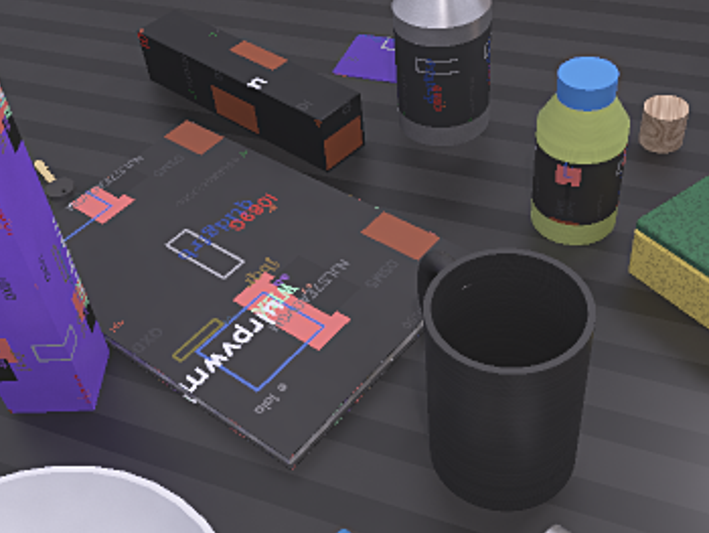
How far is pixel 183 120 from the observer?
659 mm

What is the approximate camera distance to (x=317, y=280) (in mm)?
523

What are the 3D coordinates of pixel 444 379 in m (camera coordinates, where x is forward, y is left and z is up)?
(0.379, -0.036, -0.045)

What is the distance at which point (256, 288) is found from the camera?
1.714ft

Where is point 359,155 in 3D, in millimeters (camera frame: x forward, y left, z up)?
(615, -3, 73)

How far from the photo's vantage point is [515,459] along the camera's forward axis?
0.395 meters

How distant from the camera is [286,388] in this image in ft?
1.546

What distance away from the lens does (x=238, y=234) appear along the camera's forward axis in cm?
55.6

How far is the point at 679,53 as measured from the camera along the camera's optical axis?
0.665 m

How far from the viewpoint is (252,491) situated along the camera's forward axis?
0.442m

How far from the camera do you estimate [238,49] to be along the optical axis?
0.639m
